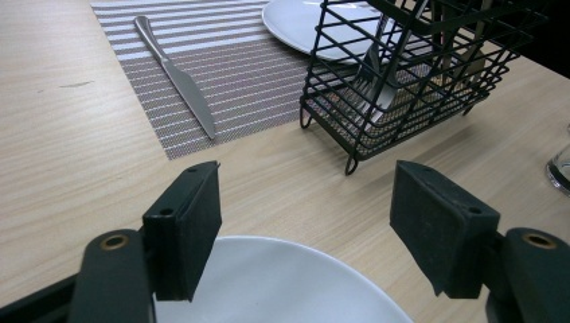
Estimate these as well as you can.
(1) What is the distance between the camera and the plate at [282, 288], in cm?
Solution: Maybe 16.3 cm.
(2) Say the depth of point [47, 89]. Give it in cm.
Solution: Close to 25.5 cm.
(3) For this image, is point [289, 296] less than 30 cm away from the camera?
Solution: Yes.
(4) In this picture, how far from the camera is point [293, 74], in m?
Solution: The camera is 0.332 m from point [293, 74].
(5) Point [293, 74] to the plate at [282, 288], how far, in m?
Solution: It's about 0.240 m.
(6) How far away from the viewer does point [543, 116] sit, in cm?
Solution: Depth: 35.9 cm.
